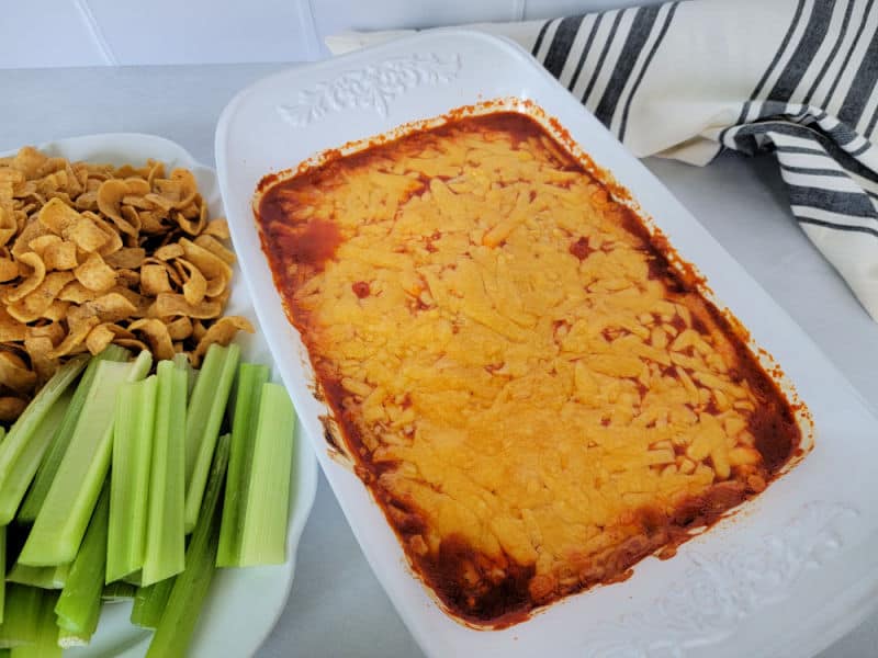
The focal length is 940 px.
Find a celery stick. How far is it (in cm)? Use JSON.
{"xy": [166, 479], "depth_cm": 40.2}
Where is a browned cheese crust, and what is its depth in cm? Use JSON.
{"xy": [517, 363], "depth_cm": 43.9}
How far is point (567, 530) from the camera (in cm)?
39.8
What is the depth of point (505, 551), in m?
0.39
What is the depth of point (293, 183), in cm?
51.7
